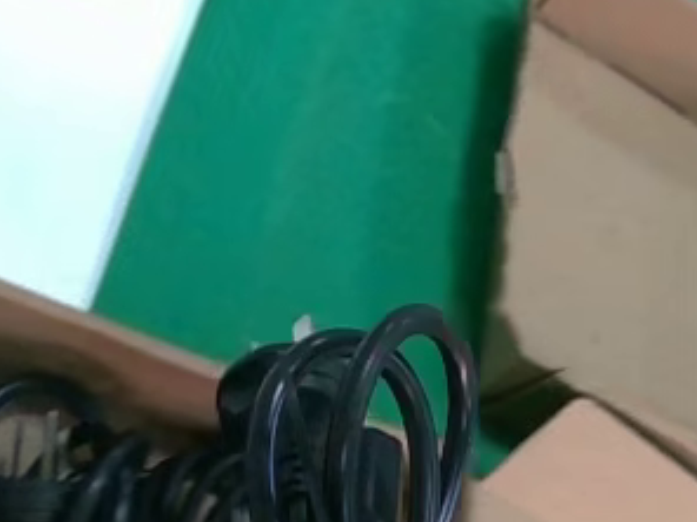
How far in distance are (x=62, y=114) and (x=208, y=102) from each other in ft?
0.208

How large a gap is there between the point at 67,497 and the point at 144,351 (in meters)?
0.051

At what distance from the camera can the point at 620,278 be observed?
0.480m

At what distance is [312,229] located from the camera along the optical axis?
15.73 inches

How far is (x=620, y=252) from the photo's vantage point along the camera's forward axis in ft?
1.602

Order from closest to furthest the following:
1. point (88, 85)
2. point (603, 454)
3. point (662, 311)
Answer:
point (603, 454) < point (88, 85) < point (662, 311)

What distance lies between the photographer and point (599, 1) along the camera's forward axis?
1.681ft

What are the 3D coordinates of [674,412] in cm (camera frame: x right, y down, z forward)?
(16.2, 7.6, 46.1)

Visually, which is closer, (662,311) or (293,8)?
(293,8)

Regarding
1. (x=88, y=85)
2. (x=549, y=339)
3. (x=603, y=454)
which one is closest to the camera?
(x=603, y=454)

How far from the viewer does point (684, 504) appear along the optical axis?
1.242 ft

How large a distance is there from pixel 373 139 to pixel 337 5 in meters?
0.072

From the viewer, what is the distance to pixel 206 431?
31.5 cm

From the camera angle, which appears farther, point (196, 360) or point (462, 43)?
point (462, 43)

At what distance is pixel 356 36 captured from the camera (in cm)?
45.9

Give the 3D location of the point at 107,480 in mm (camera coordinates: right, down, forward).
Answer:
(-76, 69, 280)

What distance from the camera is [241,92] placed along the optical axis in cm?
41.0

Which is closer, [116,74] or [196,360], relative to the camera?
[196,360]

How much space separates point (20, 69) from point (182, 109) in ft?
0.216

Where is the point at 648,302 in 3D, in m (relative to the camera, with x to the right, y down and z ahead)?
(0.154, 0.022, 0.484)

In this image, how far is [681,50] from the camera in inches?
20.90

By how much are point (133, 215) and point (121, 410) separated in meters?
0.087

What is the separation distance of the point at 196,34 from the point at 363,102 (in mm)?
83
